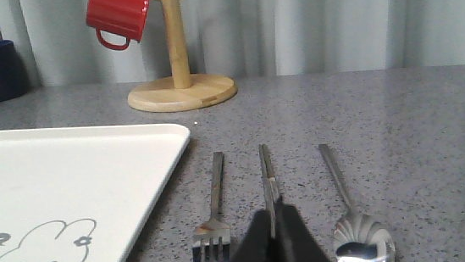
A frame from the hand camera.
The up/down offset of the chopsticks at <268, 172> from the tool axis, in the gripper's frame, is 10 centimeters down.
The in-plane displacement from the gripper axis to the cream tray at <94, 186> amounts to 15 centimeters left and 10 centimeters down.
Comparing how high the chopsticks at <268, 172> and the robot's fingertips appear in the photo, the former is higher.
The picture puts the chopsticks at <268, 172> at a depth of 36 centimeters.
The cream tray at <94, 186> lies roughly 28 centimeters from the fingertips.
